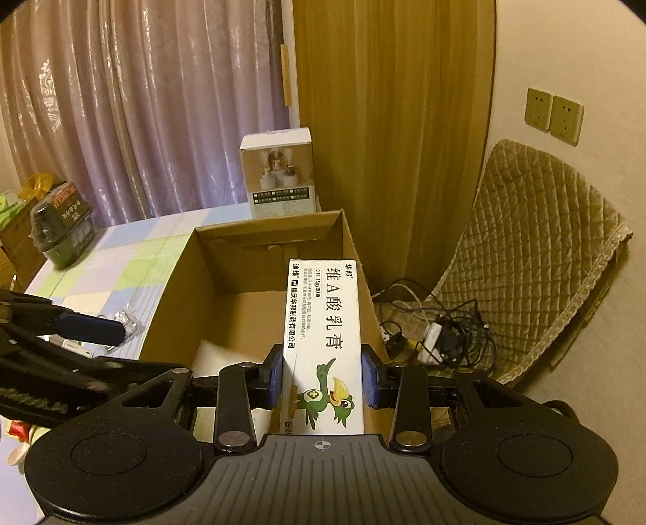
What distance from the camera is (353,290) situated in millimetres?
148

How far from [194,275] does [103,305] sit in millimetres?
272

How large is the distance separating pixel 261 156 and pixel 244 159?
0.03m

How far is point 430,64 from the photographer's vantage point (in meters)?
0.55

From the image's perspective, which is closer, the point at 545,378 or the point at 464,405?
the point at 464,405

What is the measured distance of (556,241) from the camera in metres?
0.44

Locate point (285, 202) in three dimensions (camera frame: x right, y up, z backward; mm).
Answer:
(-73, 151, -581)

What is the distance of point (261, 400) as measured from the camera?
0.09 m

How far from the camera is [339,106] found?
608mm

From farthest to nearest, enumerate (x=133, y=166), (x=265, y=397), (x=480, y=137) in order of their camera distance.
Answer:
(x=133, y=166)
(x=480, y=137)
(x=265, y=397)

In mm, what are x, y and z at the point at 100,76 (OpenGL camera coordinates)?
(-1116, 1023, -938)

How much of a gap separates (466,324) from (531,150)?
47.0 cm

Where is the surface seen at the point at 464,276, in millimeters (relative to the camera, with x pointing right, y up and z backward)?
(395, 9, -777)

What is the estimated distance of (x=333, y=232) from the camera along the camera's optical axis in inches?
16.50

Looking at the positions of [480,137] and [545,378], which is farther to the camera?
[480,137]

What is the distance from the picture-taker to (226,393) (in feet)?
0.25

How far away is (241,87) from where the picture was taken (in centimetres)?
121.2

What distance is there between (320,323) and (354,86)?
0.64m

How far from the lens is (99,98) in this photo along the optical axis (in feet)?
3.31

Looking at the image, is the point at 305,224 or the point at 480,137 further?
the point at 480,137

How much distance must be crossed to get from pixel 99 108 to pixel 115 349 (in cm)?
143.4

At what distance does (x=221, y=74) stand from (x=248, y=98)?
19.7cm

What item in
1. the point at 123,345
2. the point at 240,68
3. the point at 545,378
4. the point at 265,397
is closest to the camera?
the point at 265,397
